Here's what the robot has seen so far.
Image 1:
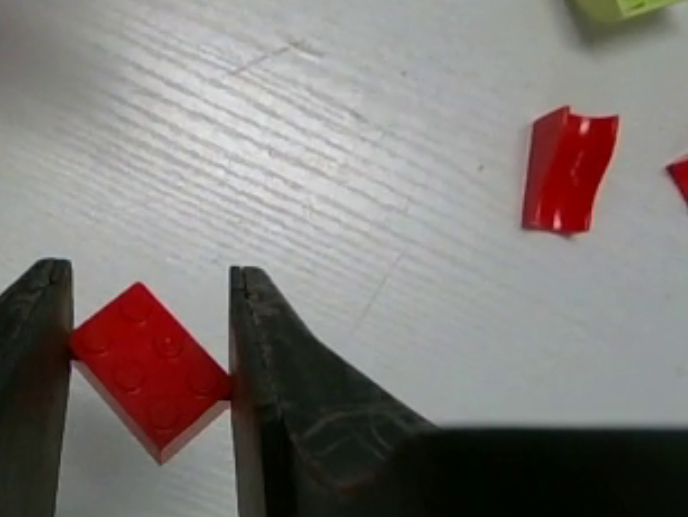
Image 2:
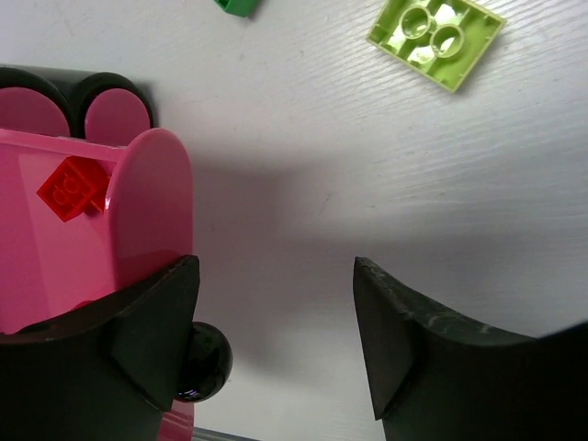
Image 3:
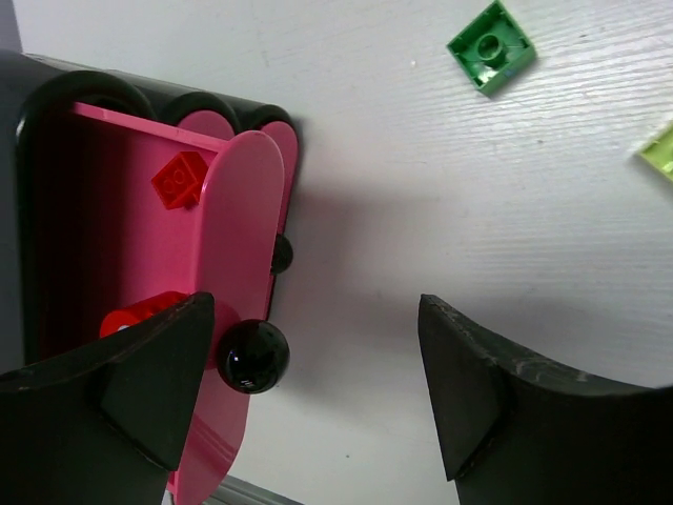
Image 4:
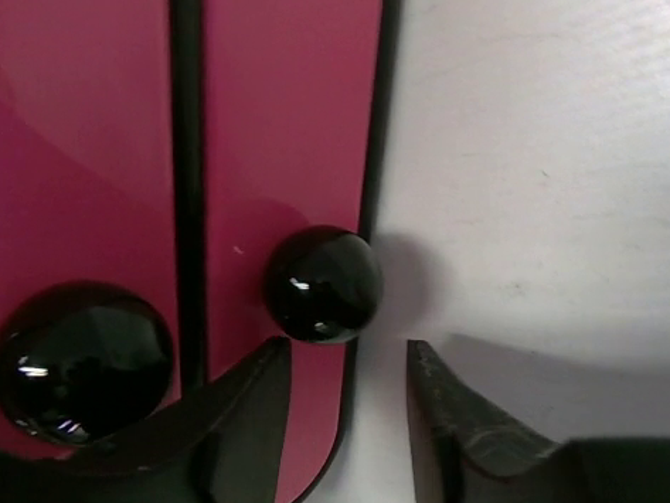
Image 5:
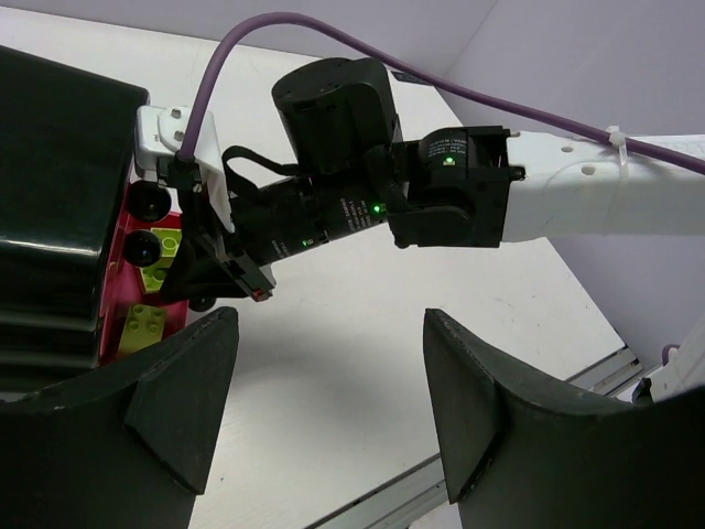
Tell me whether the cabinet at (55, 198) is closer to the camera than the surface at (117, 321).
yes
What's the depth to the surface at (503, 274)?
approximately 69.3 centimeters
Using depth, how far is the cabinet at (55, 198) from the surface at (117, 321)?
approximately 15.8 centimeters
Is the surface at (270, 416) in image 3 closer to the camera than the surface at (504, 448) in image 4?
no
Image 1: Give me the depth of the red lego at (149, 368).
approximately 13.6 centimeters
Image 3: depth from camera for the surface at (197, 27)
approximately 34.5 centimeters
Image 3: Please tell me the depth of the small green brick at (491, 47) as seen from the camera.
approximately 21.7 centimeters
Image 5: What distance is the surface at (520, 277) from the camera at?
approximately 70.7 centimeters
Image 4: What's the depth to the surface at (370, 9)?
approximately 13.0 centimeters
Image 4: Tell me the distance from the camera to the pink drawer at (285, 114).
approximately 12.5 centimeters
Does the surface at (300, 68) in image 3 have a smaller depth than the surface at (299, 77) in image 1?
no
